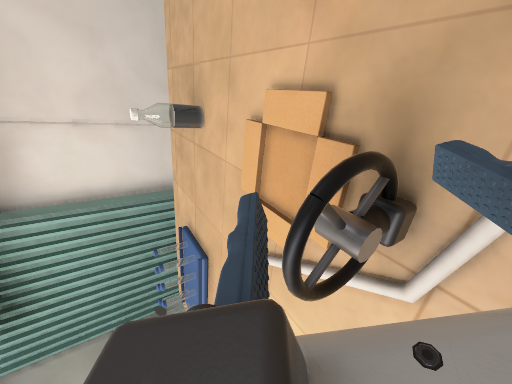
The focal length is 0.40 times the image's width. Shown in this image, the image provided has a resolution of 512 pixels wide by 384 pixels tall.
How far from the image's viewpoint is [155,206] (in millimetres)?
1597

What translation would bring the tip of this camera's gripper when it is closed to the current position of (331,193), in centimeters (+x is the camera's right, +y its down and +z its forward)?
(5.1, -0.7, 2.5)

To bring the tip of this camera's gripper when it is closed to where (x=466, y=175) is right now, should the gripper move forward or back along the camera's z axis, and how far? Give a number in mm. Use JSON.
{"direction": "back", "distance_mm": 39}

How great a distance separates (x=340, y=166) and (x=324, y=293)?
137mm

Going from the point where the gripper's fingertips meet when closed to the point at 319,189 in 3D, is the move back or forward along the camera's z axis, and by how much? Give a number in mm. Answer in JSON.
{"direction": "forward", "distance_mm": 25}

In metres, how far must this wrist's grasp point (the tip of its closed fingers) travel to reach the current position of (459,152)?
0.100

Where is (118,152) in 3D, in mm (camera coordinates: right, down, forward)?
(-947, -272, 1505)

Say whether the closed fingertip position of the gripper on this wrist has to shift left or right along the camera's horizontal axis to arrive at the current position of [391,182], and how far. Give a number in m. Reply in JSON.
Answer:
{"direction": "right", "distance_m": 0.130}

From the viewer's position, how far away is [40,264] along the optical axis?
1.367m

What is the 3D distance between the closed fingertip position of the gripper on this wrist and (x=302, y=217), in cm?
4.0

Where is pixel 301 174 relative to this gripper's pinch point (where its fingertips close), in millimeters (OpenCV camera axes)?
(73, -38, 237)

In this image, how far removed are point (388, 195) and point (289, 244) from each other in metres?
0.137

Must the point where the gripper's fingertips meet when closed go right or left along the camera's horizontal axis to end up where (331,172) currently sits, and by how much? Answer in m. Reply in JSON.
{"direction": "right", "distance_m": 0.053}

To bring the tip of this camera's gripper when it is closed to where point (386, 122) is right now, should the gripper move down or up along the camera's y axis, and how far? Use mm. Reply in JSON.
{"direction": "up", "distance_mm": 89}

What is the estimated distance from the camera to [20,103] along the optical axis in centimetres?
116.9

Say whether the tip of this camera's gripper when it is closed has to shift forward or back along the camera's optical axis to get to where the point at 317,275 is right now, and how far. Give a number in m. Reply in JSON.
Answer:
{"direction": "forward", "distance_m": 0.072}

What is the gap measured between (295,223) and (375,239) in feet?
0.286

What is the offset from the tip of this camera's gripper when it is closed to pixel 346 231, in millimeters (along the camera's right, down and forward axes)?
(77, 28, 61)

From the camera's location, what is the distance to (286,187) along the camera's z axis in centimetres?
41.0

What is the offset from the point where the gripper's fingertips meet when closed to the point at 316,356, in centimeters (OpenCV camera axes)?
(0.7, 2.5, -9.3)
